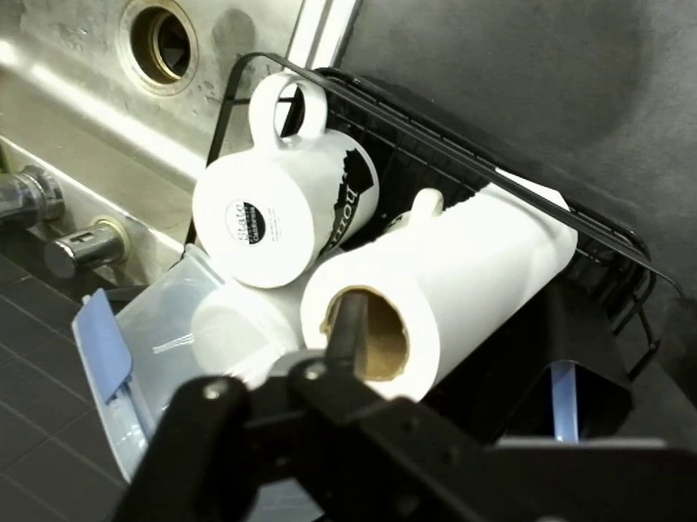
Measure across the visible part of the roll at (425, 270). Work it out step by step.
Actual size ≈ 6.1 cm
Edge pixels: (390, 232), (486, 337)
Size in pixels = √((486 - 390)² + (337 - 232)²) = 142 px
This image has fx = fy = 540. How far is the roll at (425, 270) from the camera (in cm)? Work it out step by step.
Distance = focal length × actual size / size in pixels = 540 × 6.1 / 142 = 23.2 cm
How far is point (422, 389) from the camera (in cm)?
20.0
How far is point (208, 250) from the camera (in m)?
0.343
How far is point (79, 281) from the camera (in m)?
0.623
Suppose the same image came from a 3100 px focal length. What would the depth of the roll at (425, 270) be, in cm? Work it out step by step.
Distance = focal length × actual size / size in pixels = 3100 × 6.1 / 142 = 133.2 cm
